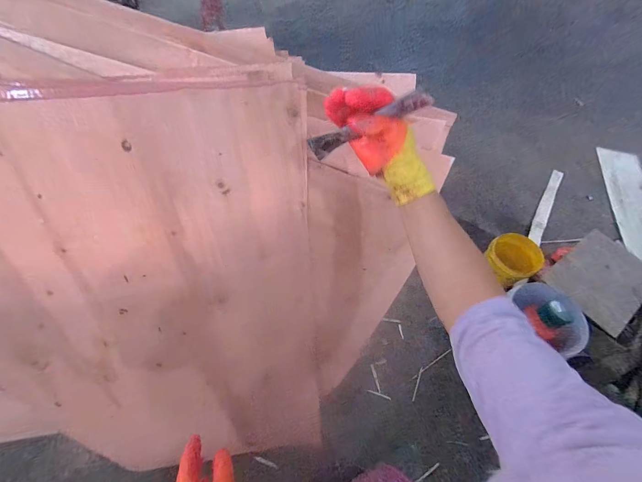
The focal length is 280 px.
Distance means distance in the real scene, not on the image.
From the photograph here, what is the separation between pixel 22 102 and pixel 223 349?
646 mm

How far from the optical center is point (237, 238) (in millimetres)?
575

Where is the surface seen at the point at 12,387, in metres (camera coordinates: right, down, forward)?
(-0.823, 0.391, 0.760)

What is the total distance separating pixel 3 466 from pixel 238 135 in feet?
6.14

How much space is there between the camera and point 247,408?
91.8cm

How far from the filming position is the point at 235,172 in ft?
1.64

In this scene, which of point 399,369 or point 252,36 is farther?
point 399,369

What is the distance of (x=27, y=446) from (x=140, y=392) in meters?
1.05

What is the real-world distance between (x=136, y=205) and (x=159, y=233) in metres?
0.06

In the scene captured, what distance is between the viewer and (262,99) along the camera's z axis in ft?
1.48

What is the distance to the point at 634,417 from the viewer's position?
7.72 inches

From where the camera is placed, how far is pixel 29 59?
405 millimetres

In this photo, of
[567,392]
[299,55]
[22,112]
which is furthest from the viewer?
[299,55]

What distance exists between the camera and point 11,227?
0.49 m

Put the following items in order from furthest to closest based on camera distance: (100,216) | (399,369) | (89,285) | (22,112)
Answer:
(399,369) → (89,285) → (100,216) → (22,112)

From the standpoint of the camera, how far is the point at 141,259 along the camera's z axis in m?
0.56

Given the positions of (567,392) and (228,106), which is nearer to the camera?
(567,392)

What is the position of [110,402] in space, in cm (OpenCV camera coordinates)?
(-60.5, 46.4, 81.7)

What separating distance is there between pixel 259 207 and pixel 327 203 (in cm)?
13.3

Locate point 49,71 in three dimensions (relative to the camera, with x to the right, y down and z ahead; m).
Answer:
(-0.396, -0.247, 0.415)

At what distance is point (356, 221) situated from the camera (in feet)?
1.97

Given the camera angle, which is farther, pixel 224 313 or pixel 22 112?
pixel 224 313

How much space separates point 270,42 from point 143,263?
47.9cm
